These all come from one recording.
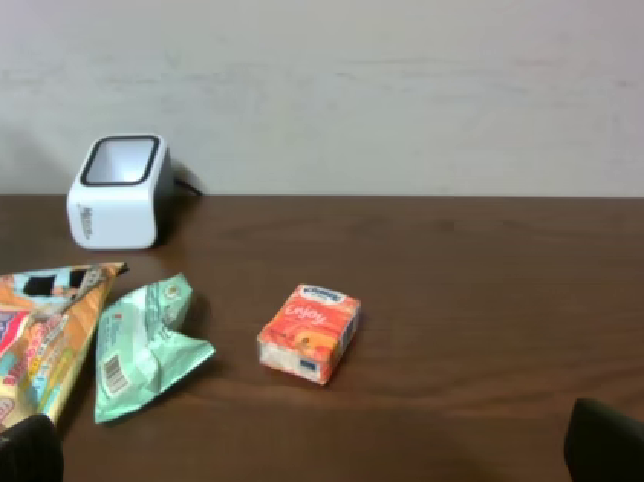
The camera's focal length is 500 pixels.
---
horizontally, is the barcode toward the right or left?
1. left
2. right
1. left
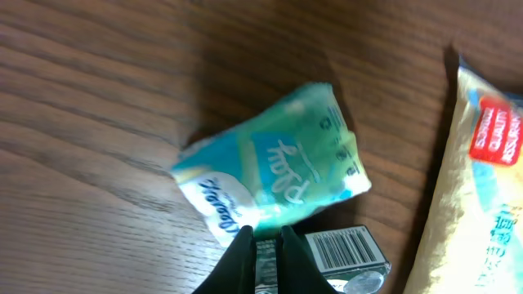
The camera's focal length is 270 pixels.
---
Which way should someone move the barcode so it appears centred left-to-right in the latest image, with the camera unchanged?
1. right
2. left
2. left
